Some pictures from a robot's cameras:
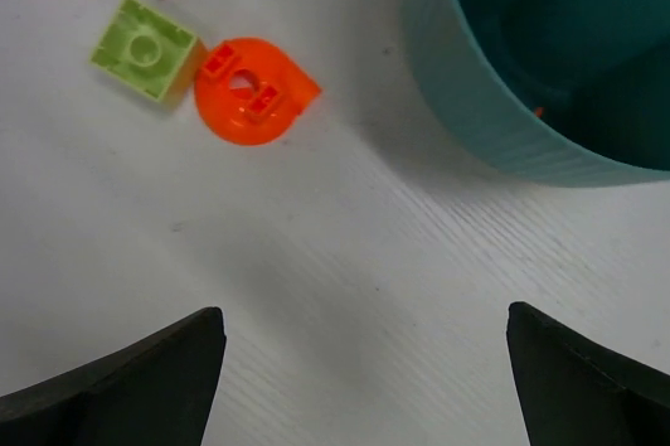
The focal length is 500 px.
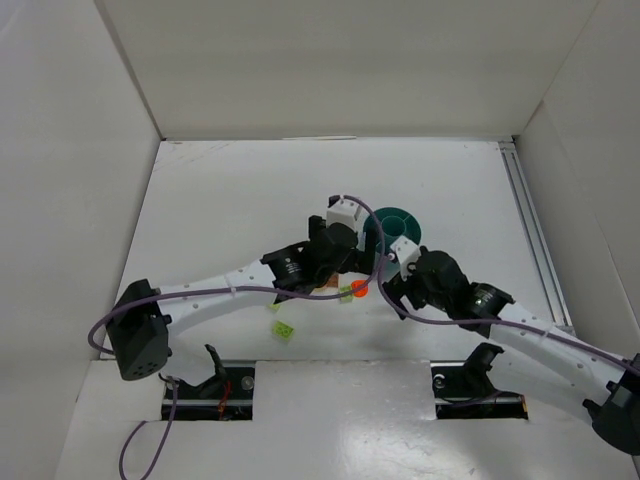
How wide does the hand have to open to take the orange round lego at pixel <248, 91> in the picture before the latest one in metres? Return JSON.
{"value_m": 0.044}

